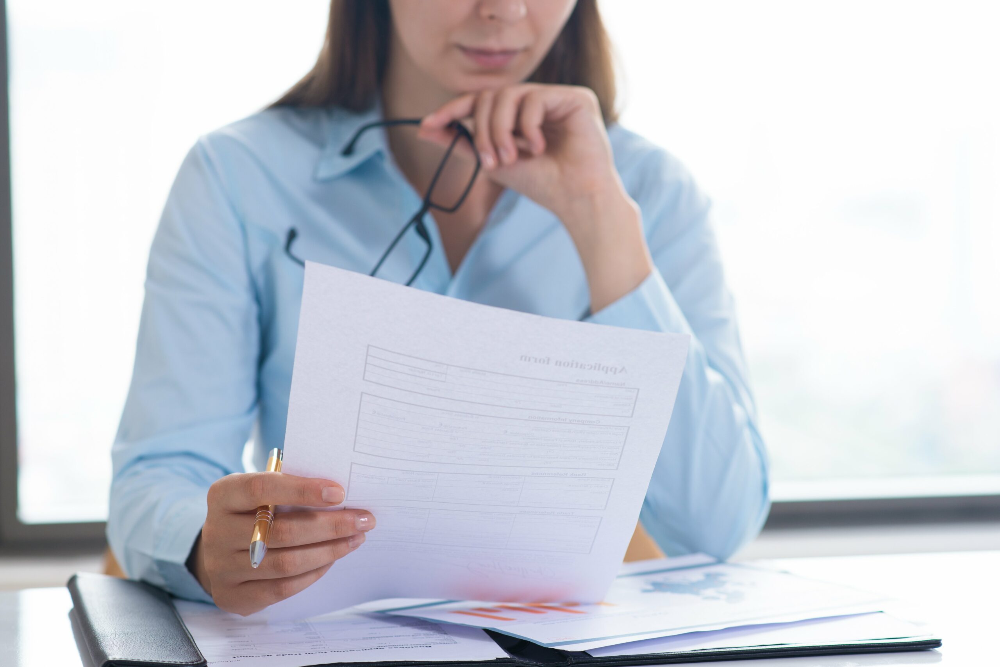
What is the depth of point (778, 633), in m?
1.36
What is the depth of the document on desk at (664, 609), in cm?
140.0
